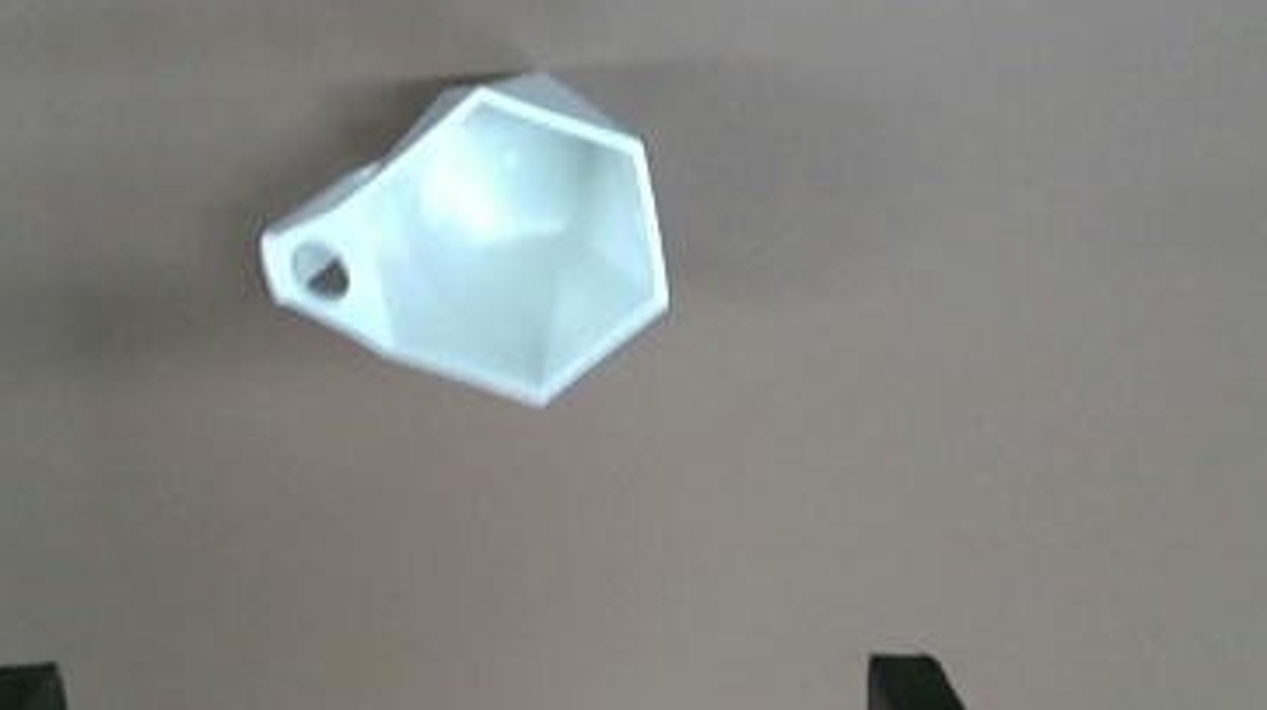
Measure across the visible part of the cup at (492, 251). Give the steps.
Physical size ≈ 9.6 cm
Edges: (368, 347), (637, 140)
Size in the image = sqrt((637 - 368)^2 + (347 - 140)^2) = 339 px
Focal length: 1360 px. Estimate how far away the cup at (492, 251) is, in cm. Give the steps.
Distance from the camera = focal length * physical size / size in the image = 1360 * 9.6 / 339 = 38.5 cm
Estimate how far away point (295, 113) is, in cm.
44.6
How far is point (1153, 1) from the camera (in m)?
0.436
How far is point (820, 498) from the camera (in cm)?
47.9
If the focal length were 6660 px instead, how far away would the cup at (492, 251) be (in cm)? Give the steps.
Distance from the camera = focal length * physical size / size in the image = 6660 * 9.6 / 339 = 188.6 cm
